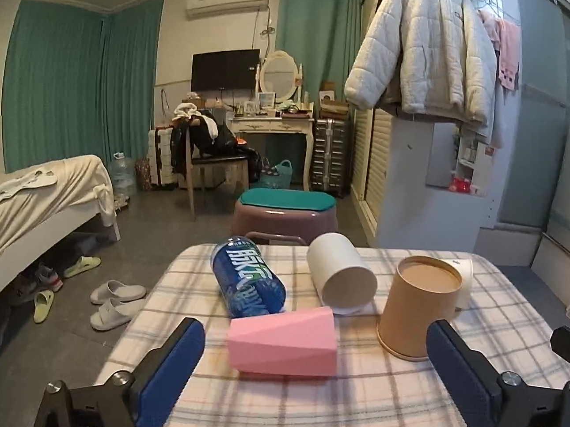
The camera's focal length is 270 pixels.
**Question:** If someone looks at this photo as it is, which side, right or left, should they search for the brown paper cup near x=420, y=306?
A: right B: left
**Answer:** A

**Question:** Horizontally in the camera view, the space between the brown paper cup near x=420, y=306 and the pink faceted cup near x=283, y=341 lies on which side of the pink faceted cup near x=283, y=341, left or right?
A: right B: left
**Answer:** A

